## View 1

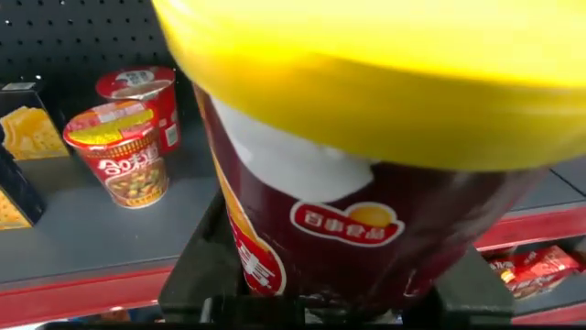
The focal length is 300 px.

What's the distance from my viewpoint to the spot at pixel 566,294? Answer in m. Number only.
0.773
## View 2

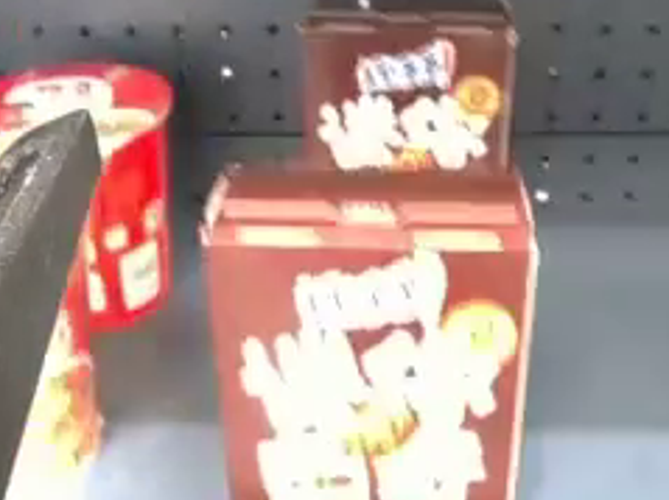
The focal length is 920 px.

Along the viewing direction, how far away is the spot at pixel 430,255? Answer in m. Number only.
0.244
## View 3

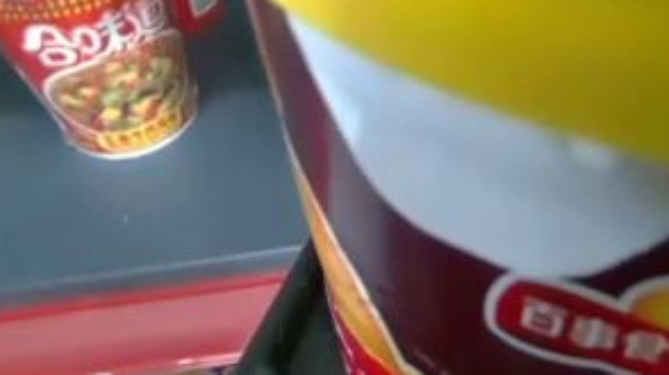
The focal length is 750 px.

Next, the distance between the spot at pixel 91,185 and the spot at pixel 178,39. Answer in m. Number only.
0.081
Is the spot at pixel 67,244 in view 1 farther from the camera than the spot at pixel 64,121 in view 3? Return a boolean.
false
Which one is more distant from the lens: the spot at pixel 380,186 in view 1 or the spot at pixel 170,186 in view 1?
spot at pixel 170,186 in view 1
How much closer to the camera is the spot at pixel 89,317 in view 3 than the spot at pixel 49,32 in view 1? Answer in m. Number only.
0.055
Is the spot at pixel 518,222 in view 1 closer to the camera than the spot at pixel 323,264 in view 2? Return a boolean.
false
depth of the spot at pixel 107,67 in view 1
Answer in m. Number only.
0.450
